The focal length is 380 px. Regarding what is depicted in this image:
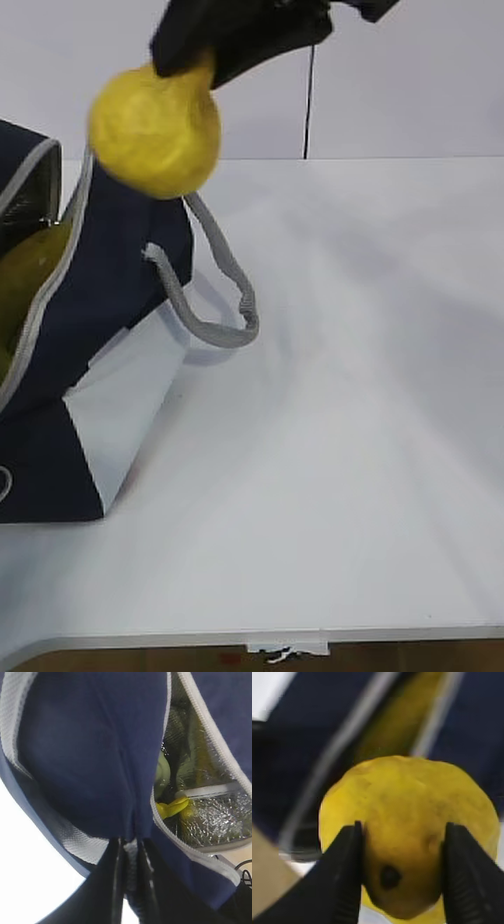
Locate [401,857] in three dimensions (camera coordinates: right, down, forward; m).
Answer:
(0.007, 0.018, 0.116)

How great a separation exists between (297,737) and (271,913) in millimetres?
195

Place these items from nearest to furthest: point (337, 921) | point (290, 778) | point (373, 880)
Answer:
point (337, 921), point (373, 880), point (290, 778)

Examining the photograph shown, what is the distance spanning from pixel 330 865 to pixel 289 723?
184 millimetres

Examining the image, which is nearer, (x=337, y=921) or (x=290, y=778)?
(x=337, y=921)

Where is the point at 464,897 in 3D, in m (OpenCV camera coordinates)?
(0.020, 0.023, 0.090)

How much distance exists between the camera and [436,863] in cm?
11.6

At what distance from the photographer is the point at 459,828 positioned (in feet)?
0.37

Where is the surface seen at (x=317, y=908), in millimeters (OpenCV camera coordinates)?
(-12, 21, 78)

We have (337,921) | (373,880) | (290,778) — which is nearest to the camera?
(337,921)

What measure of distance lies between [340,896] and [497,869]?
0.04 metres

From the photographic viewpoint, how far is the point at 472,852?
9.8 cm

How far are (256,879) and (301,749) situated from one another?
143.0 cm

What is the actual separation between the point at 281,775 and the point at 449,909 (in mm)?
184

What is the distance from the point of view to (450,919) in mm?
109

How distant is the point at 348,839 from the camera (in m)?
0.11

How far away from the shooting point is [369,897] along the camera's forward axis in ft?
0.40

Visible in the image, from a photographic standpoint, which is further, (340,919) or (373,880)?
(373,880)

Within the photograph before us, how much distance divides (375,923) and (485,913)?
0.39 metres

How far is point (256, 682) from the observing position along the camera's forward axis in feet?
1.93

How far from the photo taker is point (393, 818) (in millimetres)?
122

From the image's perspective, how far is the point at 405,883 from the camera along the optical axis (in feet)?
0.38
